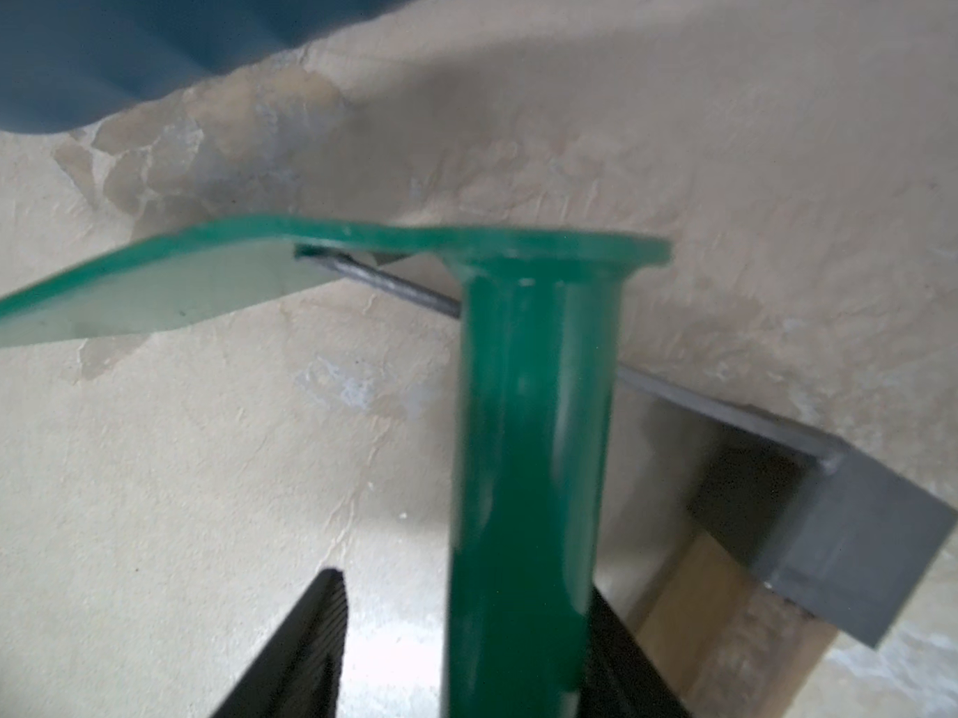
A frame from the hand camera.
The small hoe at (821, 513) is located 0.07 meters from the end effector's fingertips.
